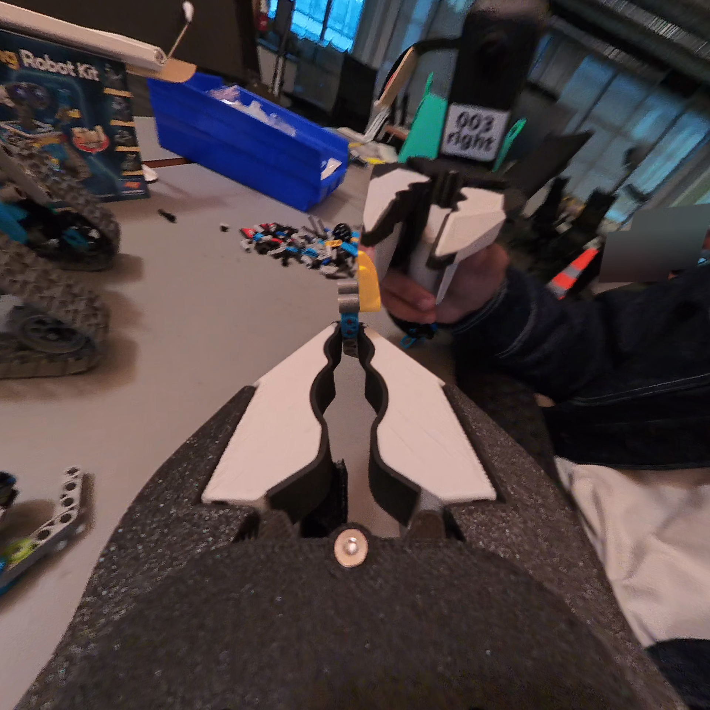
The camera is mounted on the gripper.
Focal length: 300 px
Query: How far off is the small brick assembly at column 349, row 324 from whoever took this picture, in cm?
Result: The camera is 12.0 cm from the small brick assembly at column 349, row 324.
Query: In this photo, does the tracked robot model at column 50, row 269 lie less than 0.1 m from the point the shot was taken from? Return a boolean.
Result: false
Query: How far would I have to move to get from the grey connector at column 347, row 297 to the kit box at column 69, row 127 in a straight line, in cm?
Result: Just about 37.5 cm.
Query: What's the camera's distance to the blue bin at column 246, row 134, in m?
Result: That's 0.460 m.
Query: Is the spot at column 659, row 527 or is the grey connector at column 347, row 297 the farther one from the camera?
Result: The spot at column 659, row 527 lies farther out.
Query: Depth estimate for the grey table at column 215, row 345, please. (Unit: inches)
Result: The depth is 9.8 in.
